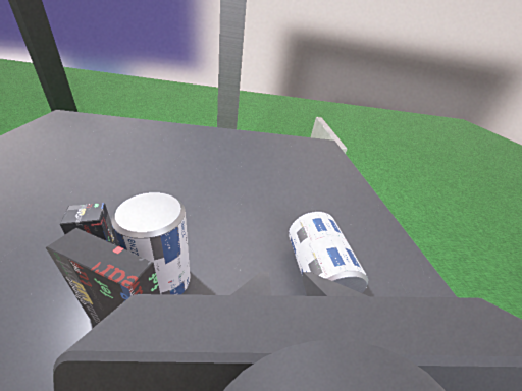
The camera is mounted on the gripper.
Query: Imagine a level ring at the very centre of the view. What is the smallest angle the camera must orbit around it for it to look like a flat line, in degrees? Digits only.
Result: 36
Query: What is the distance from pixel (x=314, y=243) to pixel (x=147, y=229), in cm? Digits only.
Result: 19.6
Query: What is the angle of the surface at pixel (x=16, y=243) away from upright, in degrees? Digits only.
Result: 90
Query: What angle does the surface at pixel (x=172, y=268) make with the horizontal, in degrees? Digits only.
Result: 90
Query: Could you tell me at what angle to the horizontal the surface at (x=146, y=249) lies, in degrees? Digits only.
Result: 90
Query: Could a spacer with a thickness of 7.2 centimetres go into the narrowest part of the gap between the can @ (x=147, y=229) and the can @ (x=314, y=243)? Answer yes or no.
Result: yes
